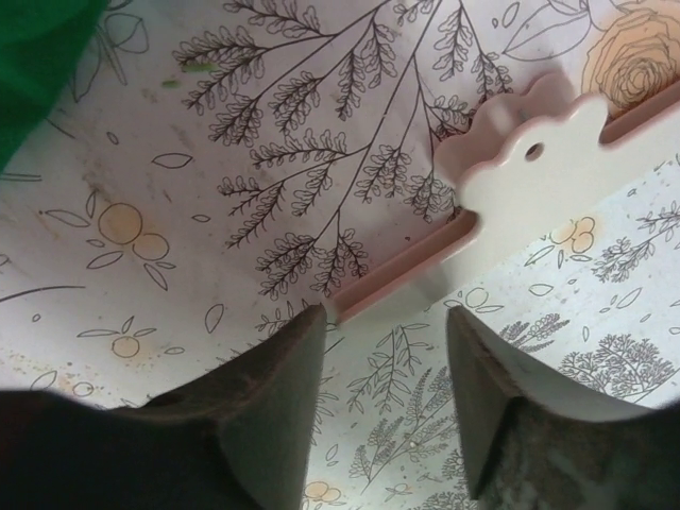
- direct distance the pink-and-white clip at (512,183)–the bench at (560,165): 1.6 cm.
- the pink-and-white clip at (512,183) depth: 13.6 cm.
- more remote of the spot at (572,406) and the bench at (560,165): The bench at (560,165).
- camera depth of the spot at (11,367): 15.2 cm.
- point-to-point distance the spot at (243,340)–the spot at (11,367): 7.0 cm.
- the spot at (423,137) distance to camera: 13.1 cm.
- the spot at (243,340) distance from viewpoint: 15.5 cm.
- distance from the spot at (588,54) to the spot at (423,137): 5.3 cm.
